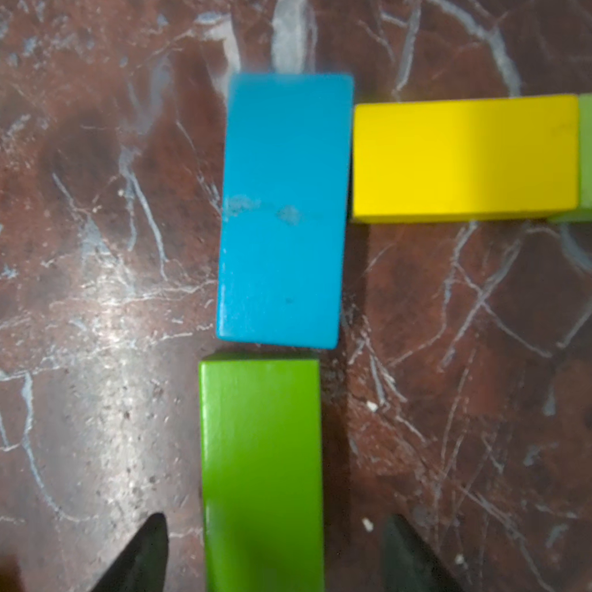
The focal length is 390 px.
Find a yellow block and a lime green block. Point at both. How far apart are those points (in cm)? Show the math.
Yellow block: at (456, 160), depth ≈ 9.0 cm
Lime green block: at (260, 396), depth ≈ 9.4 cm
Difference across the image ≈ 6.9 cm
Depth difference = 9.4 − 9.0 = 0.4 cm
Straight-line distance = √(difference across the image² + depth difference²) = √(6.9² + 0.4²) = 6.9 cm
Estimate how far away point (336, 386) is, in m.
0.107
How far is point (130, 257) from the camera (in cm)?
11.0
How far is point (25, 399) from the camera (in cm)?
11.4
